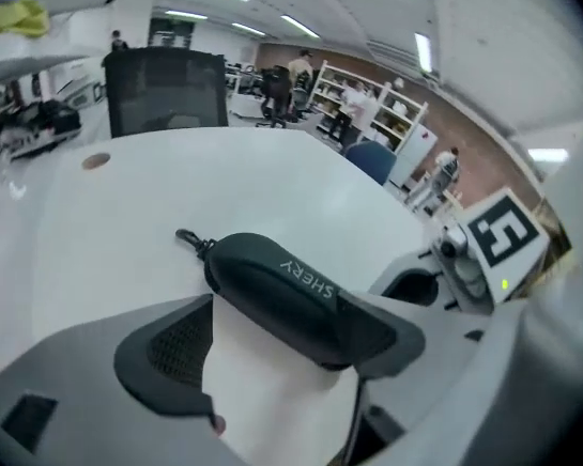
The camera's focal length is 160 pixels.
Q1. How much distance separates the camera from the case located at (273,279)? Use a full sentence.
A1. In camera coordinates, the case located at (273,279) has a depth of 11.7 centimeters.

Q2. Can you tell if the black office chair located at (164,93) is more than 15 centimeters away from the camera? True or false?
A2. true

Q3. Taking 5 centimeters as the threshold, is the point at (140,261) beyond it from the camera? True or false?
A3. true

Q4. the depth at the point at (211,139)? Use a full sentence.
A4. The distance from the camera to the point at (211,139) is 31.7 centimeters.

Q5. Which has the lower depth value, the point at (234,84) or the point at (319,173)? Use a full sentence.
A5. Of the point at (234,84) and the point at (319,173), the shallower in depth is the point at (319,173).

